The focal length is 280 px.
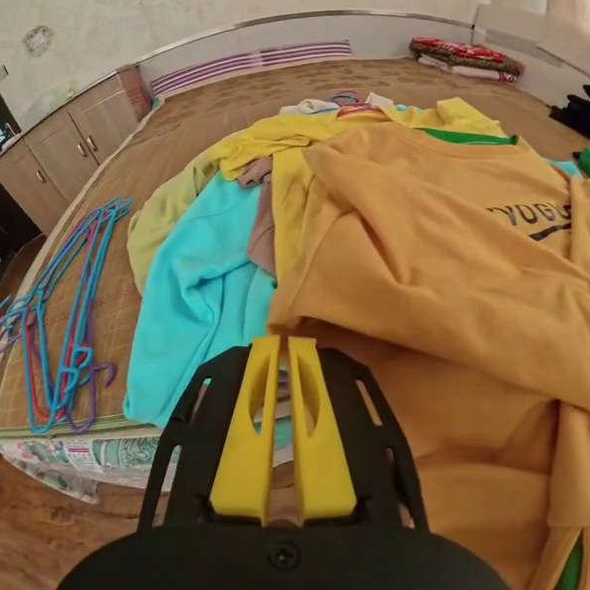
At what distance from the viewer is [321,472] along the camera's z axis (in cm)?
6.2

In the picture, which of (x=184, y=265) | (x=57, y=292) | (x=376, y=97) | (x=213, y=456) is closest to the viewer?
(x=213, y=456)

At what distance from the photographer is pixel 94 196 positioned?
2.143 ft

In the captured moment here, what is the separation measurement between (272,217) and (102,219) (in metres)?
0.422

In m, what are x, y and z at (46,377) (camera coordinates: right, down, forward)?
(-0.328, 0.093, 0.266)

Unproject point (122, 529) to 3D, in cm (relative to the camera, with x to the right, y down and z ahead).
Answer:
(-56.9, 72.9, 57.6)

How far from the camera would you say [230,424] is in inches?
2.97

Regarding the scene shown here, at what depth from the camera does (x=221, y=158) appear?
1.454 ft

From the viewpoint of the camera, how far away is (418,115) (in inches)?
17.96

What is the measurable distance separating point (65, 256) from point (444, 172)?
677 millimetres

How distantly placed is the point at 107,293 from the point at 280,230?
0.286 metres

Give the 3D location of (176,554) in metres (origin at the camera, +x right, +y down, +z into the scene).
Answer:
(-0.024, 0.051, 0.036)

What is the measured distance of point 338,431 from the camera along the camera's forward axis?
7.4 cm

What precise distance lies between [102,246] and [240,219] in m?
0.263

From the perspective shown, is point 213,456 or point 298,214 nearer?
point 213,456

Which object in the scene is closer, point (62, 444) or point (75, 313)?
point (62, 444)

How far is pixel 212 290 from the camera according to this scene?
0.872ft

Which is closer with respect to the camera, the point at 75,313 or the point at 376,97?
the point at 75,313

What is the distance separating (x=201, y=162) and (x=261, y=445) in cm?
49.5

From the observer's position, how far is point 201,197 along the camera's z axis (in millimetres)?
392

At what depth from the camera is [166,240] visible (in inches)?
12.22

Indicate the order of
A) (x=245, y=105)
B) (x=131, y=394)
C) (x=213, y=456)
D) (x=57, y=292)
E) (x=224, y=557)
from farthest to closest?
(x=245, y=105), (x=57, y=292), (x=131, y=394), (x=213, y=456), (x=224, y=557)

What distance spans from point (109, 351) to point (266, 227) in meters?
0.241
